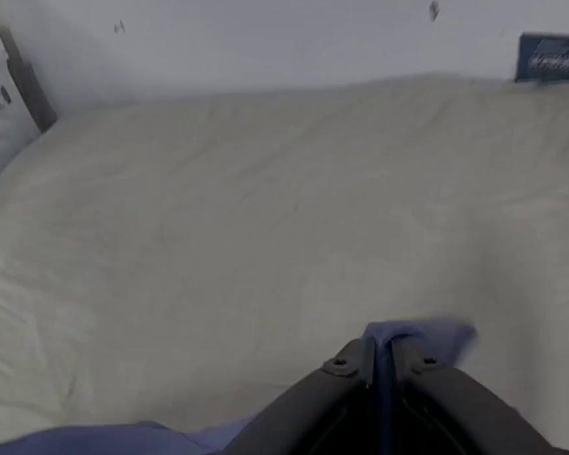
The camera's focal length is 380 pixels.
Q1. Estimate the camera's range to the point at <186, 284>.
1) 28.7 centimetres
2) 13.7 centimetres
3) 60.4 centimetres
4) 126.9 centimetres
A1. 3

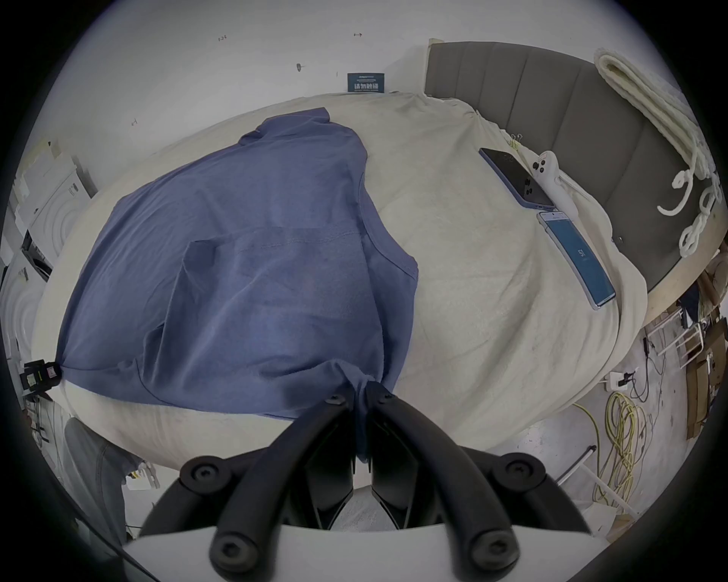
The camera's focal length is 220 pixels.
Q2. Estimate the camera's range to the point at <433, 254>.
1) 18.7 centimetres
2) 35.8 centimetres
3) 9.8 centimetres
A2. 1

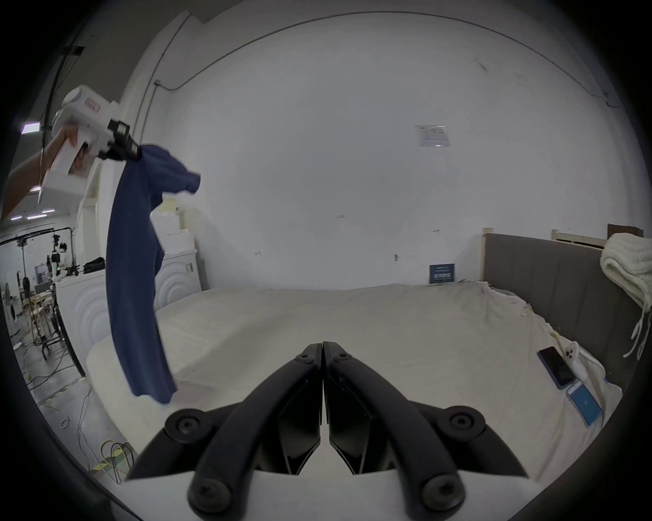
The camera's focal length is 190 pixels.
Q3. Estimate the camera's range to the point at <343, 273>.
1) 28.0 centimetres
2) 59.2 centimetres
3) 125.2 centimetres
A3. 3

